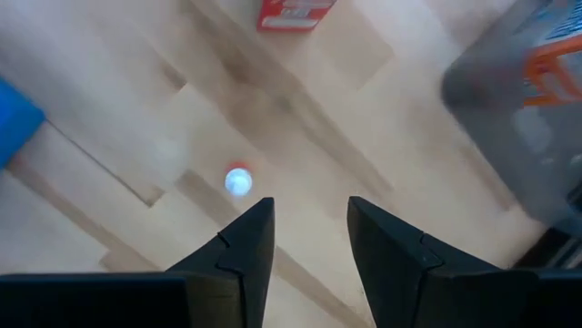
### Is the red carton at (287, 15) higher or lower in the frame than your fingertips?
Higher.

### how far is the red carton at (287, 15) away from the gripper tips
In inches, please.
~5 in.

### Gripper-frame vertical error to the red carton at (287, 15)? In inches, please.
Up 3 in.

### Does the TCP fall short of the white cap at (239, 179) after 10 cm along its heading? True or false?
False.

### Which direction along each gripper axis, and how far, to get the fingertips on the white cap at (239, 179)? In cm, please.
Left 4 cm, down 2 cm and forward 8 cm.

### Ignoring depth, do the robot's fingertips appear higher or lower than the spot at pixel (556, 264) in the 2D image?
Higher.

